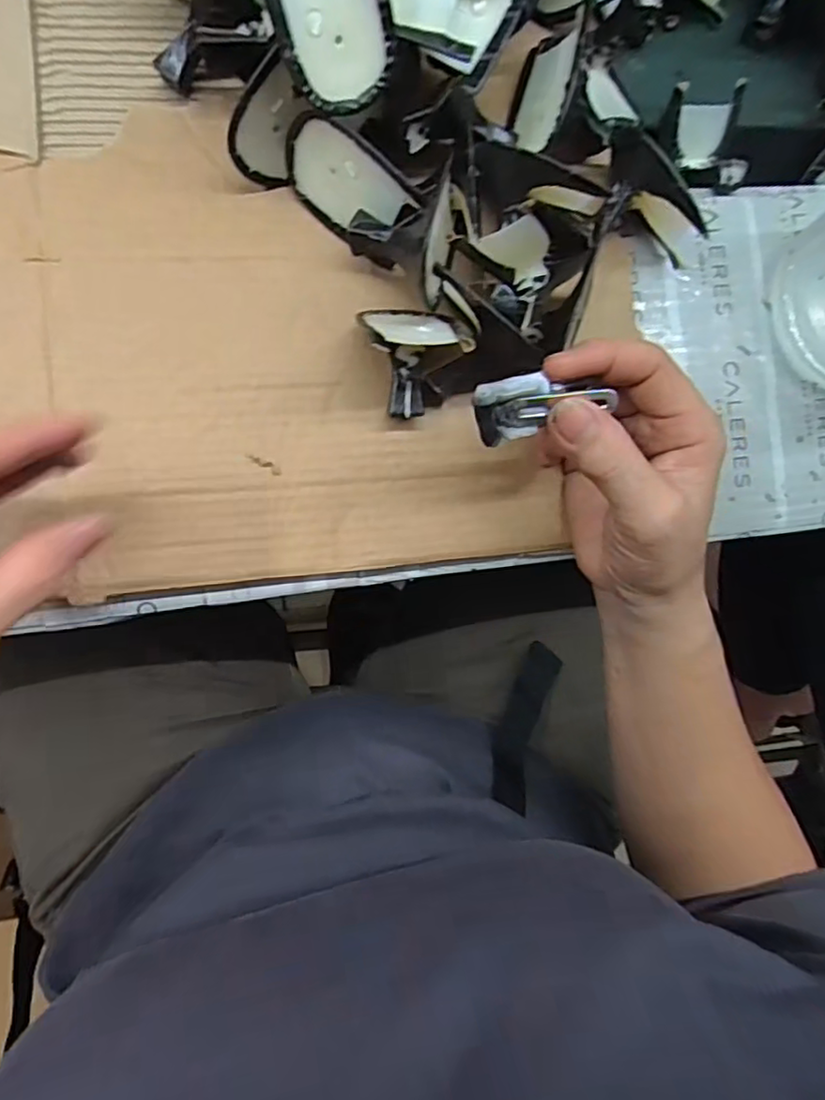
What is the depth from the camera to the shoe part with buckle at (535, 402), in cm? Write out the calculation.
Opposite edges: (478, 432), (615, 391)
True span across the view ≈ 5.8 cm
Span in the image = sqrt((615 - 478)^2 + (432 - 391)^2) = 143 px
Focal length ≈ 630 px
Depth = focal length * true span / span in the image = 630 * 5.8 / 143 = 25.6 cm
